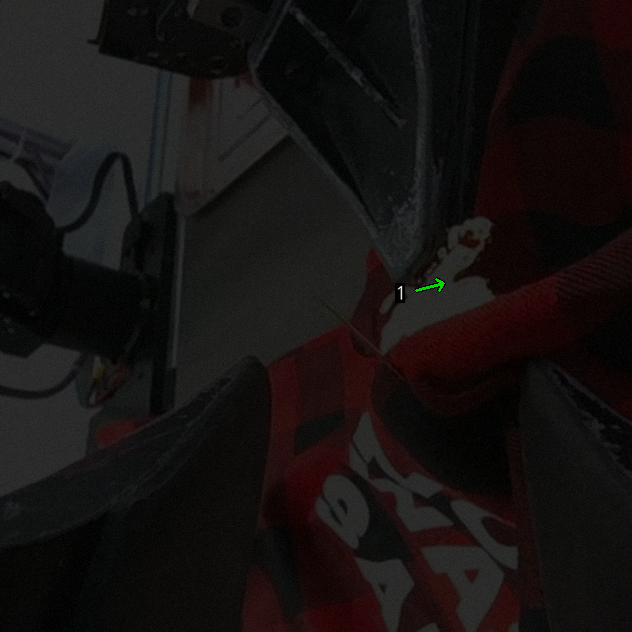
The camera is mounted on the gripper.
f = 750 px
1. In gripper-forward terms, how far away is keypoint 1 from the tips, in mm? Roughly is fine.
15 mm.
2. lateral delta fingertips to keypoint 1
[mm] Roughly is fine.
Right by 10 mm.
